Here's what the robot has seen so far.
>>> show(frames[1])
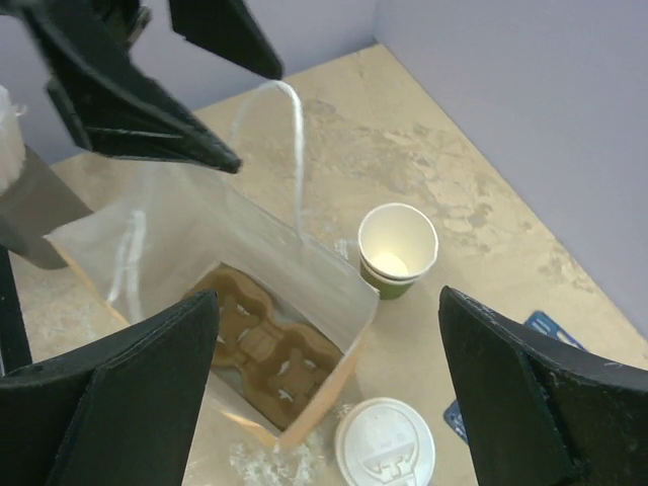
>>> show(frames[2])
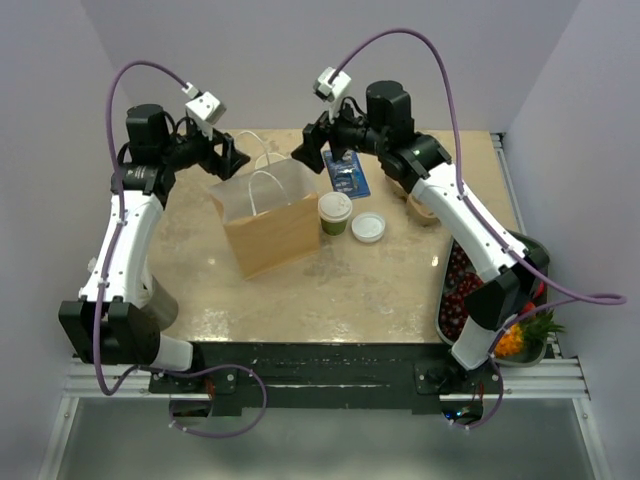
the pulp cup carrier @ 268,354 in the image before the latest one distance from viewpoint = 18.3 inches
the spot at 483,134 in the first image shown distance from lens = 24.7 inches
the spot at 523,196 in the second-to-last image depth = 23.8 inches
